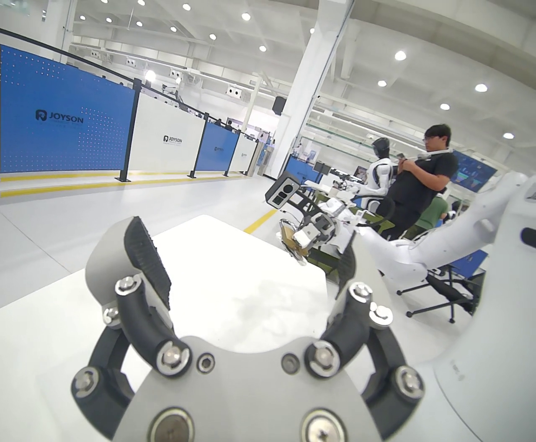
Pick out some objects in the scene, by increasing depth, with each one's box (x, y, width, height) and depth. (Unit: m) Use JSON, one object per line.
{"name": "white humanoid robot", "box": [346, 138, 49, 75], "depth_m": 2.244}
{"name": "white partition panel", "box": [129, 94, 76, 77], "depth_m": 2.760}
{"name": "blue partition panel", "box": [196, 123, 42, 48], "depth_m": 4.000}
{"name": "white partition panel", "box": [229, 134, 28, 38], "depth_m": 5.141}

